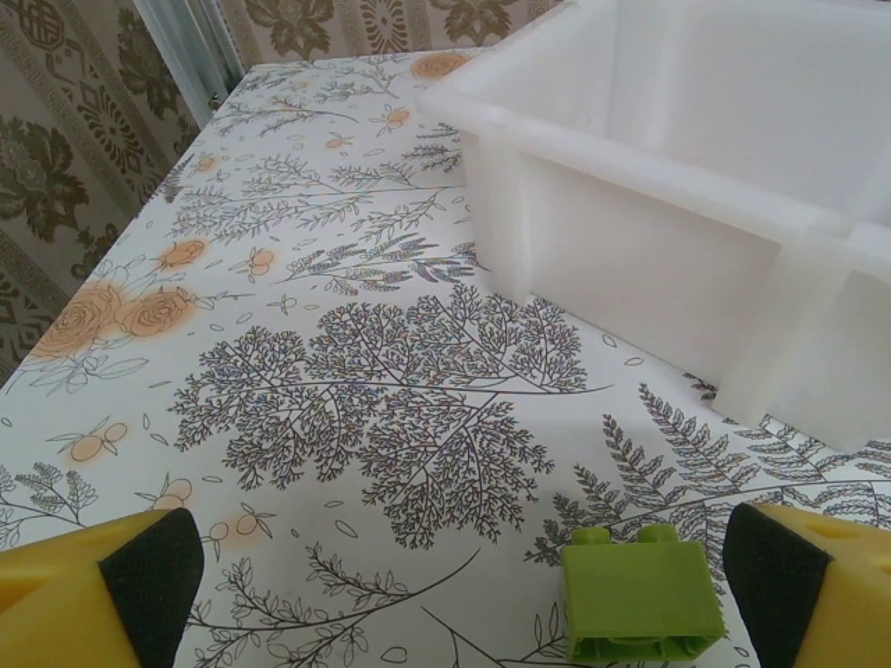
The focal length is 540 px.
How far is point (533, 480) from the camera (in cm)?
16.9
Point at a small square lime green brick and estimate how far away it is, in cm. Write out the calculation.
Pixel: (642, 601)
Endpoints: (565, 596), (713, 590)
Size in the image = √((713 - 565)² + (596 - 590)²) = 148 px
True size ≈ 3.1 cm
Distance = focal length × true size / size in the image = 540 × 3.1 / 148 = 11.3 cm
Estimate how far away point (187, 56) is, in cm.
40.6
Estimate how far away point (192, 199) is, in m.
0.298
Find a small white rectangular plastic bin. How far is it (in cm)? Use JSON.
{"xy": [746, 233], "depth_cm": 12.8}
